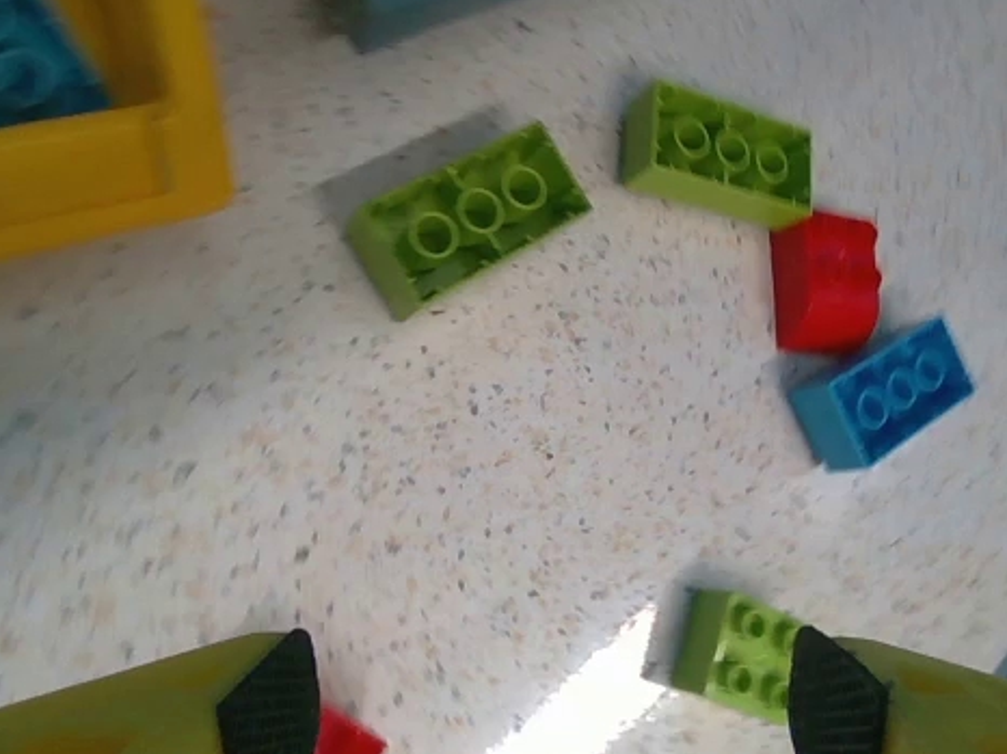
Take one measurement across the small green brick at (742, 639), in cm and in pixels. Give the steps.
Physical span ≈ 3.1 cm
Endpoints: (727, 704), (752, 599)
Span in the image = √((752 - 727)² + (704 - 599)²) = 108 px
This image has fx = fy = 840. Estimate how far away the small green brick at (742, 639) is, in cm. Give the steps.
Depth = focal length · physical span / span in the image = 840 · 3.1 / 108 = 24.1 cm
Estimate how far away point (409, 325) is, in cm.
24.5
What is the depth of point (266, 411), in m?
0.224
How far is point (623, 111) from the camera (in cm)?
28.9
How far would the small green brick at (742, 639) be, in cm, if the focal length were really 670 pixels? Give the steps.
Depth = focal length · physical span / span in the image = 670 · 3.1 / 108 = 19.2 cm
